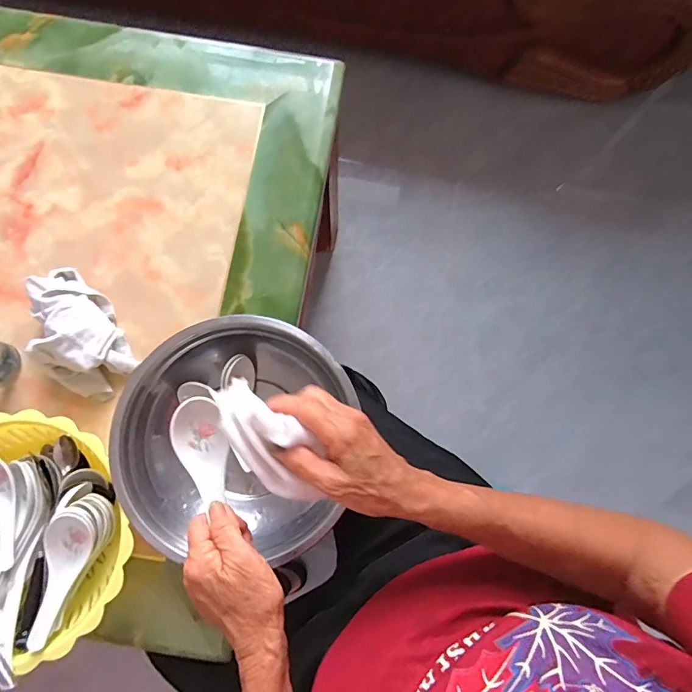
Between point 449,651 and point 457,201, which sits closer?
point 449,651

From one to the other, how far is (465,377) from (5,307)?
80.4 centimetres

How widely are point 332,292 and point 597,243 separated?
0.705m

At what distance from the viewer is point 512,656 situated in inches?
10.16

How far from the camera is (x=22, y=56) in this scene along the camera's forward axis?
0.625 metres

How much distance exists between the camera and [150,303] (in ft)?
1.847

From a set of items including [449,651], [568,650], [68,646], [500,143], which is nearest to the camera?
[568,650]

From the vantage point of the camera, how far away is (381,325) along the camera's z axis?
102.0 cm

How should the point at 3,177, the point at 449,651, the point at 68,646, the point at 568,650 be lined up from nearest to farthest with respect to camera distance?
the point at 568,650 < the point at 449,651 < the point at 68,646 < the point at 3,177

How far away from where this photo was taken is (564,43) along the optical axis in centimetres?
113.4

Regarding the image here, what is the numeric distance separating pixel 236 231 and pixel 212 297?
92 mm

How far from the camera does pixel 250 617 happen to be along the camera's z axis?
1.023 ft

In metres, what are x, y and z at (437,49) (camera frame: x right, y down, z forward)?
(0.225, -0.728, 1.087)

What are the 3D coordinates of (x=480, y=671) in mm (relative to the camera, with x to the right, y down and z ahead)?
(80, 193, 262)

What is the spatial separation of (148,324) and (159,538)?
0.254 meters

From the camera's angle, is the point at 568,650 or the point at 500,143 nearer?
the point at 568,650

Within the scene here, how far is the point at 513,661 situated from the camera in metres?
0.256

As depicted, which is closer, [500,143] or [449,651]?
[449,651]

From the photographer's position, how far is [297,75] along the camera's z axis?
0.619 meters

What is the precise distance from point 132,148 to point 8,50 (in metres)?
0.242

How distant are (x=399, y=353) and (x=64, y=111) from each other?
0.738 m

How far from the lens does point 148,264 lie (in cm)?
56.7

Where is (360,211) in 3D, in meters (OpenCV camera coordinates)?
(0.037, -0.336, 1.107)
